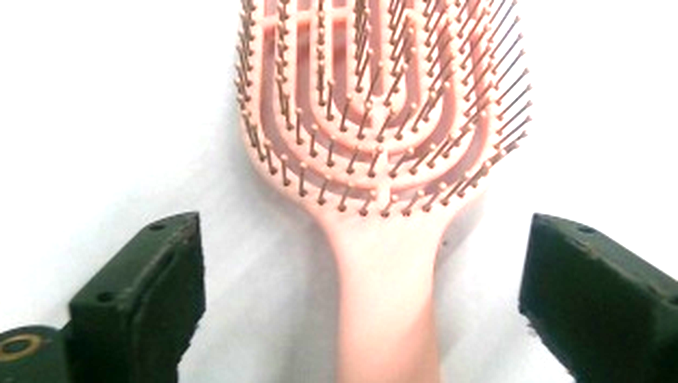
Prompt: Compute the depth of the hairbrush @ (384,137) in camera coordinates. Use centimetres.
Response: I'd say 11.8 cm.

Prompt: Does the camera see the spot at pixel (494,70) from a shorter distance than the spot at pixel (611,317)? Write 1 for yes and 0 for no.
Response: 0

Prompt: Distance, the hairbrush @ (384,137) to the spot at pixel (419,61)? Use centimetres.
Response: Estimated: 2.5 cm.

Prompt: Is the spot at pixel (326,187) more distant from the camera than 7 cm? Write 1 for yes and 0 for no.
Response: 1

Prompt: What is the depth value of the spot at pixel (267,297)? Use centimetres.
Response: It's about 12.4 cm away.

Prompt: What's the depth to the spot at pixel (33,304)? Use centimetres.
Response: It's about 12.0 cm away.

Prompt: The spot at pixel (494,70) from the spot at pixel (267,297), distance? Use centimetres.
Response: I get 8.8 cm.

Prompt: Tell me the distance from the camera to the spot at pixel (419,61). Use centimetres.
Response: It's roughly 12.7 cm from the lens.

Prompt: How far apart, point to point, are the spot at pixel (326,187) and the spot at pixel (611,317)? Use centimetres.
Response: About 6.4 cm, straight-line.

